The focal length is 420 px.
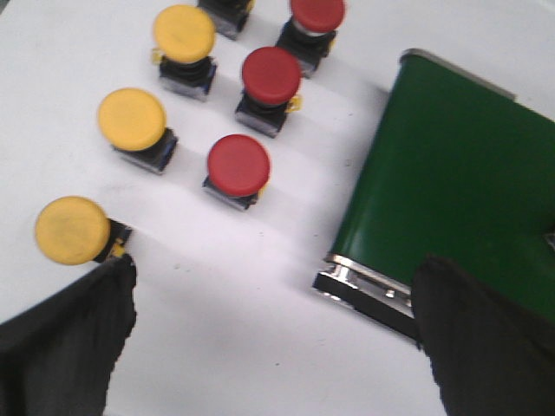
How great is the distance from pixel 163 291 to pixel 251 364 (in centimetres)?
8.1

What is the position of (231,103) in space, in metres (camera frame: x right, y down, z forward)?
(-0.037, -0.067, 0.336)

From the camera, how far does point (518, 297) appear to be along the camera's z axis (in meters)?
0.271

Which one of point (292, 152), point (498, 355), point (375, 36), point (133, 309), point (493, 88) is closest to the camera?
point (498, 355)

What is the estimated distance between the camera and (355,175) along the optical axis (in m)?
0.342

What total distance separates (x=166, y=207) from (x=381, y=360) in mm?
197

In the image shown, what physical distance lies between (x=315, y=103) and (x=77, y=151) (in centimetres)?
18.4

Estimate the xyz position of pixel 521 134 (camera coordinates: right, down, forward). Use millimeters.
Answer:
(166, -37, 293)

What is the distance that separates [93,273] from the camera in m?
0.092

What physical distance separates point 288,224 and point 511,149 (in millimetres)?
163

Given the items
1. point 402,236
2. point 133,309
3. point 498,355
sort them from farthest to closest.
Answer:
point 402,236 → point 133,309 → point 498,355

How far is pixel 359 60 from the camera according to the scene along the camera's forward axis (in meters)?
0.361

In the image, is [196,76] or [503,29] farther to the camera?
[503,29]

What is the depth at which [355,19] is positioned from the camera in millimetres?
369

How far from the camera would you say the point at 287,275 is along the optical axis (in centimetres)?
31.9

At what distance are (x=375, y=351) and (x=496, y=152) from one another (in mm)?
167

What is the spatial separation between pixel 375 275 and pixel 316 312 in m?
0.079

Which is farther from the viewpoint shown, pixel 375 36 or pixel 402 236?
pixel 375 36

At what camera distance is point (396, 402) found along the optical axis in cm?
31.6

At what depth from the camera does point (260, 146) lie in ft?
0.841

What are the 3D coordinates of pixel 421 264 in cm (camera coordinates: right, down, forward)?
(3.7, 2.0, 11.1)

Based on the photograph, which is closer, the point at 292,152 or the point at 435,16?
the point at 292,152

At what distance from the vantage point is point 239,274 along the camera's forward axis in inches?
12.34
